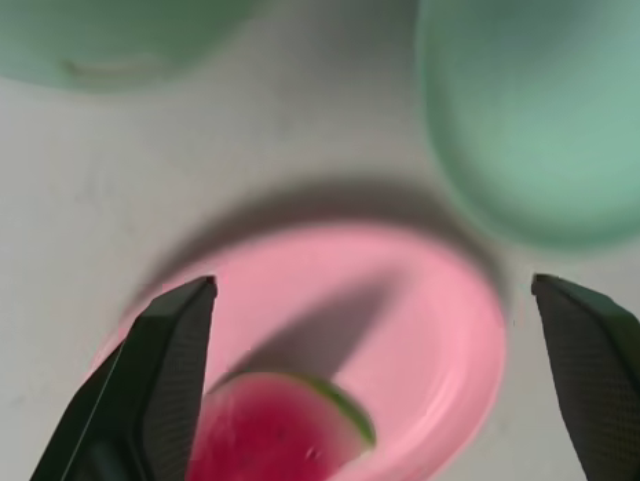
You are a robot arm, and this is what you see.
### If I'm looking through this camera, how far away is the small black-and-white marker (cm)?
The camera can't see the small black-and-white marker from here.

### How far would I have to move to get from pixel (534, 398) to pixel (359, 110) in a straight line (cm)?
Best guess: 21.5 cm.

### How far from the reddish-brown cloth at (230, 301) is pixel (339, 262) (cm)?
I can't spot any reddish-brown cloth.

### Say the depth of the red watermelon wedge. Give it in cm.
About 22.6 cm from the camera.

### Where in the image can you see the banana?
The camera can't see the banana from here.

### Can you tell me whether pixel (324, 141) or pixel (626, 393) is closer to the camera?
Pixel (626, 393).

